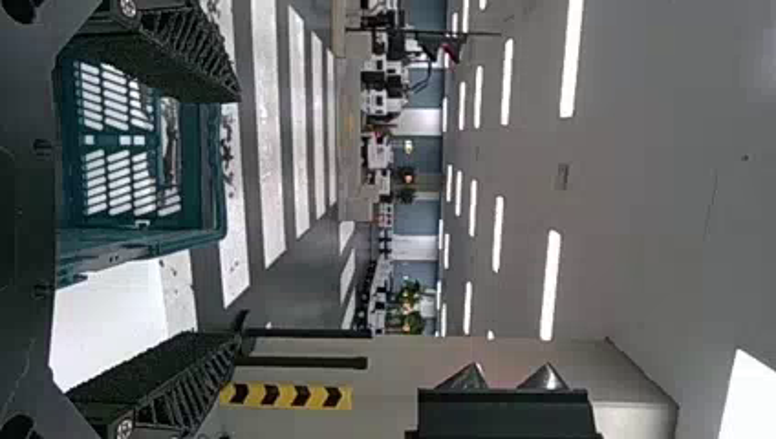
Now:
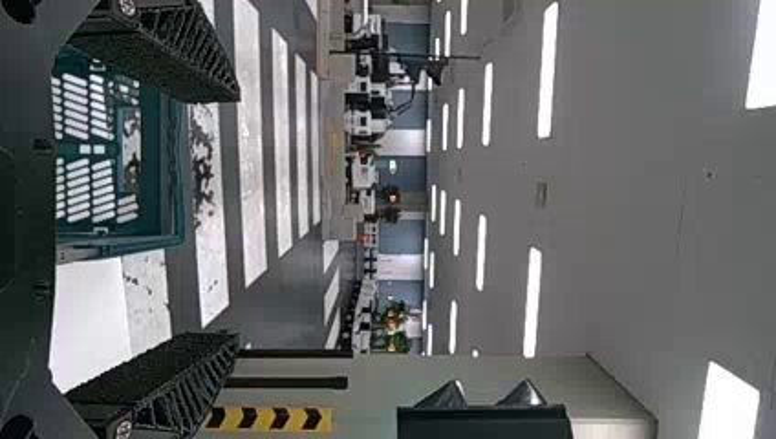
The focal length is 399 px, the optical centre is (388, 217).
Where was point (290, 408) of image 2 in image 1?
[310, 386]
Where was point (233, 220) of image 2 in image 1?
[253, 204]
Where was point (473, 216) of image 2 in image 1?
[490, 197]
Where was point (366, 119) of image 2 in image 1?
[382, 99]
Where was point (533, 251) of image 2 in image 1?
[552, 234]
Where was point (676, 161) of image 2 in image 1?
[709, 143]
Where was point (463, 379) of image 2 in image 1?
[483, 362]
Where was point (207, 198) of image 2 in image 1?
[228, 180]
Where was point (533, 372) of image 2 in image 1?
[551, 356]
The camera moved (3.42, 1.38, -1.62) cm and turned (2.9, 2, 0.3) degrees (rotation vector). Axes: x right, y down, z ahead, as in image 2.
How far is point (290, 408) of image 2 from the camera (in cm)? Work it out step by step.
Match in image 1: (310, 386)
Lens distortion: small
Corrected for the turn = (310, 386) rotated by (-2.9, -2, -0.3) degrees = (294, 412)
Shift in x = 294 - 290 = 4 px, too small to triangulate
Estimated depth ~ 234.1 cm
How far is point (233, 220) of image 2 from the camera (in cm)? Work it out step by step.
Match in image 1: (253, 204)
Lens distortion: small
Corrected for the turn = (253, 204) rotated by (-2.9, -2, -0.3) degrees = (237, 225)
Shift in y = 225 - 220 = 5 px, too small to triangulate
Estimated depth ~ 285.6 cm
